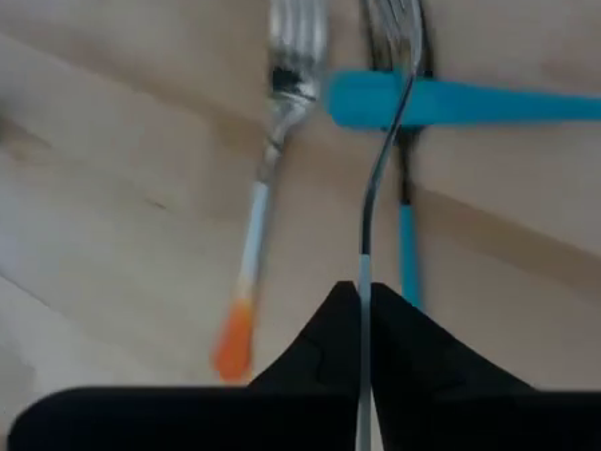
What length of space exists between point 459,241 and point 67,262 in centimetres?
20.3

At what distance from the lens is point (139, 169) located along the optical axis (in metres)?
0.21

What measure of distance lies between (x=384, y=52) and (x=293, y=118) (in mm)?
42

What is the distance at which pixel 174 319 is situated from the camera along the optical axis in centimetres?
21.5

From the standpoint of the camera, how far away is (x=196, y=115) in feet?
0.62

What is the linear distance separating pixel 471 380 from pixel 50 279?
9.89 inches

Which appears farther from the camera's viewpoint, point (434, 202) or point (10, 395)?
point (10, 395)

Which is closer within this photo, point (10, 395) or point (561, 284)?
point (561, 284)

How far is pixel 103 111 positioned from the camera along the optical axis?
212mm

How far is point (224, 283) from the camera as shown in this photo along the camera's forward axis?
0.653 feet

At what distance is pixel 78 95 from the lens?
0.710 ft

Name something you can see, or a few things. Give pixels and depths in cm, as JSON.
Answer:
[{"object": "blue-handled fork", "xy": [526, 106], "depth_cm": 13.1}, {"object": "orange-handled fork", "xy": [259, 226], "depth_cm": 18.3}, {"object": "slim fork", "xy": [370, 198], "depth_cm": 16.4}]

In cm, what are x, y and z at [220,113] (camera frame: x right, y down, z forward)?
(-3.3, -4.7, 18.5)

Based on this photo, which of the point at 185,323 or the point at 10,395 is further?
the point at 10,395

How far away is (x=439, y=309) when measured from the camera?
6.29 inches

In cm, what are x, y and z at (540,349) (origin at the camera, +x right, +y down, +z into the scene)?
(8.5, 4.4, 14.7)

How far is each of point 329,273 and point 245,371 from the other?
66mm

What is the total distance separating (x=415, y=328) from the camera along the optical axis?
7.6cm
